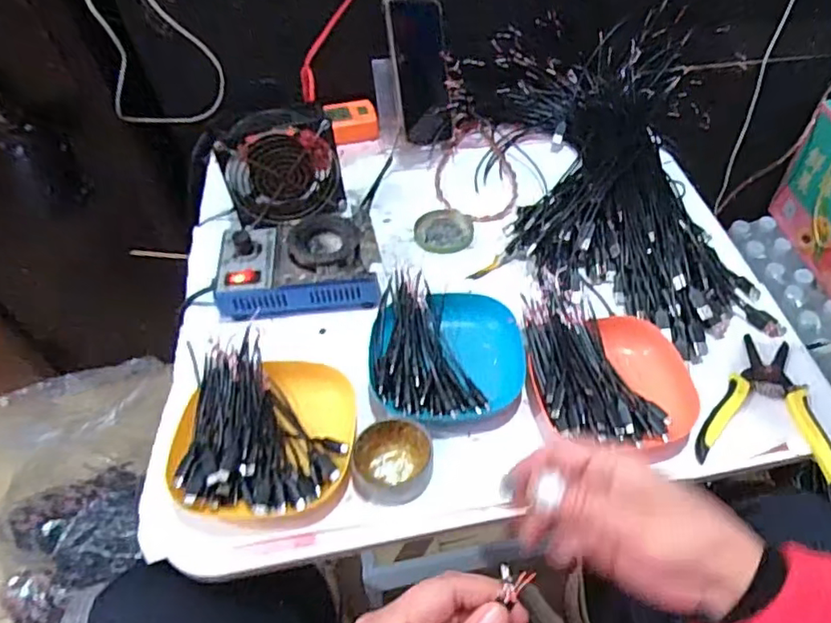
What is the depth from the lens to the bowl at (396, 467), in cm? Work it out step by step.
Edges: (391, 418), (391, 505)
True size parallel to the image plane ≈ 7.1 cm
Size in pixels = 505 - 418 = 87 px
Focal length ≈ 590 px
Distance = focal length · true size / size in pixels = 590 · 7.1 / 87 = 48.1 cm
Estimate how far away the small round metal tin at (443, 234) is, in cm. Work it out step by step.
Edges: (413, 231), (474, 231)
True size parallel to the image plane ≈ 7.0 cm
Size in pixels = 474 - 413 = 61 px
Distance = focal length · true size / size in pixels = 590 · 7.0 / 61 = 67.7 cm
